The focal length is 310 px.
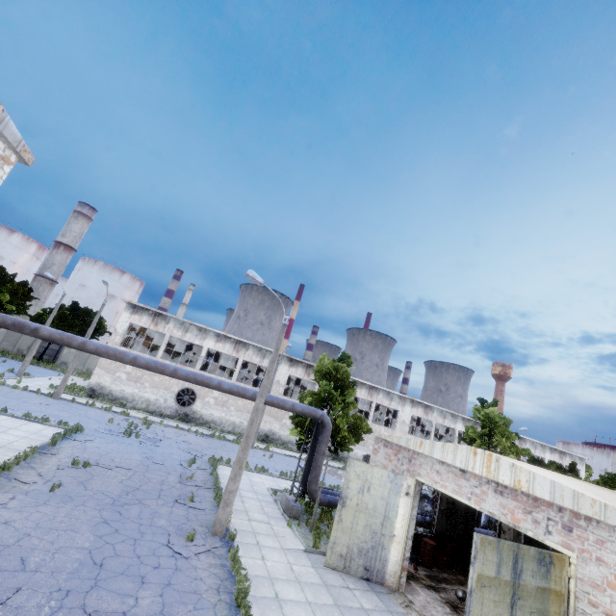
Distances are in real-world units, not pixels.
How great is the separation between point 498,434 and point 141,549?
23700 mm

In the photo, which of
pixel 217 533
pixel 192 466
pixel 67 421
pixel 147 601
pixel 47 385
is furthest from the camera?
pixel 47 385

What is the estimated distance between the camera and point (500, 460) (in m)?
9.42

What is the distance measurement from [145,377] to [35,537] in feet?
80.7

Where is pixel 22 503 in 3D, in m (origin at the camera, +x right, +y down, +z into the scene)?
(-9.19, 6.31, 9.92)

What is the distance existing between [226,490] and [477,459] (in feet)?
30.1

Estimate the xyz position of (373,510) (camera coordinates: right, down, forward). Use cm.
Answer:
(258, 794, 1207)

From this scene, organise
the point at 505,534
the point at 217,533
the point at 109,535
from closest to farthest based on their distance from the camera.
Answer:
1. the point at 109,535
2. the point at 217,533
3. the point at 505,534

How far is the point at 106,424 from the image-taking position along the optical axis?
22.2 metres

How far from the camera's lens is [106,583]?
7.71m

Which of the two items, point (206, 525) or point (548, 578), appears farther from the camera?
point (206, 525)

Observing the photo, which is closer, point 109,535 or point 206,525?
point 109,535

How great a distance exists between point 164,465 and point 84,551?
9.31 m

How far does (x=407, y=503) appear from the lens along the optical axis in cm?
1215

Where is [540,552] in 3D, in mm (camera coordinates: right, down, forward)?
(5418, 5710, 7180)

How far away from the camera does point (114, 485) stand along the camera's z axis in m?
13.1

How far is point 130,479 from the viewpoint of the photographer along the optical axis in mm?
14211

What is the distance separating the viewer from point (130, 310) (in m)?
32.1

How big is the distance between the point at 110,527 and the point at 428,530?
19414 mm

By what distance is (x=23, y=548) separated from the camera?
8.05m

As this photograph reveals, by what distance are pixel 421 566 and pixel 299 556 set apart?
641 cm

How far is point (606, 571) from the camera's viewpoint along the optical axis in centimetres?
672
